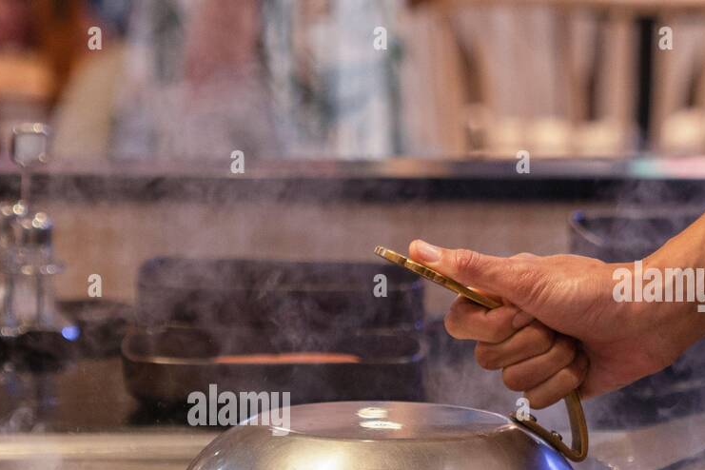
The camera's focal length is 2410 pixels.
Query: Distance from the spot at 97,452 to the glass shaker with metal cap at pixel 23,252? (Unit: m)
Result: Roughly 0.33 meters.
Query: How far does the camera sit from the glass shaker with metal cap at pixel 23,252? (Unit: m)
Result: Around 1.92 meters.
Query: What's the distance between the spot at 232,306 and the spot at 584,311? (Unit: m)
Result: Roughly 0.39 meters.
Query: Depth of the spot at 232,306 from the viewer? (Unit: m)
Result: I'd estimate 1.73 meters.
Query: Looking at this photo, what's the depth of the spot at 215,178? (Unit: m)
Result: It's roughly 2.03 meters from the lens.
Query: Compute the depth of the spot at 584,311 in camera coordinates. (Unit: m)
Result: About 1.39 meters.
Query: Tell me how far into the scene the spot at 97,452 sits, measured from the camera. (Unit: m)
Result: Approximately 1.64 meters.
